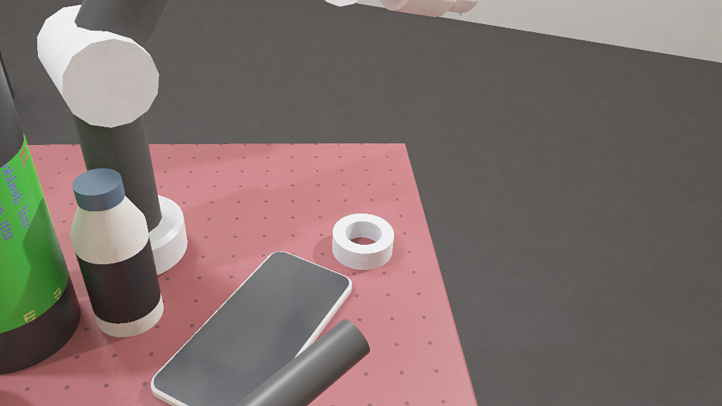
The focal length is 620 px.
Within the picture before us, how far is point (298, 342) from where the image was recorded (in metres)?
0.448

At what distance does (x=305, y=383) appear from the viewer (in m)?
0.293

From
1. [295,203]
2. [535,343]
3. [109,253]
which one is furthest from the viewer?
[535,343]

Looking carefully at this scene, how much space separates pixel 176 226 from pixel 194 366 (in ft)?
0.415

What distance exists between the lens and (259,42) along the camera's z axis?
261.1 centimetres

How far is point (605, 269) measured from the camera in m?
1.593

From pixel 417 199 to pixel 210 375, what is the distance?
0.273 meters

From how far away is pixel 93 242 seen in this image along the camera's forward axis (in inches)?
15.77

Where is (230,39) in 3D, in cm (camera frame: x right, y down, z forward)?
(-55.7, -69.8, 262.1)

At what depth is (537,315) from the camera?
145.3cm

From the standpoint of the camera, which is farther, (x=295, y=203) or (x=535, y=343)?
(x=535, y=343)

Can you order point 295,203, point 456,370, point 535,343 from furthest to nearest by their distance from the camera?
1. point 535,343
2. point 295,203
3. point 456,370

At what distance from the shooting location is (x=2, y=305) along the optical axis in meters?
0.391

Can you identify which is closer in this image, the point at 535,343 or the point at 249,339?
the point at 249,339

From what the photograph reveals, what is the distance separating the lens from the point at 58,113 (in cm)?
206.1

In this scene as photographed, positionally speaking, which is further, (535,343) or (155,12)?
(535,343)

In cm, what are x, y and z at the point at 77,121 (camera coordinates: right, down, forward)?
(-19.7, -5.7, 42.9)

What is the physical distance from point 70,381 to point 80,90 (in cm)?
19.7

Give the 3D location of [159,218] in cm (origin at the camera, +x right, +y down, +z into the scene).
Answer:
(-16.5, 1.3, 50.5)

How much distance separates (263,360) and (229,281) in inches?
3.68

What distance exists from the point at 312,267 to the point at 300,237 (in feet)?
0.165

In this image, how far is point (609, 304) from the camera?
149.5cm

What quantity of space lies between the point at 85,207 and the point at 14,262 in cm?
5.3
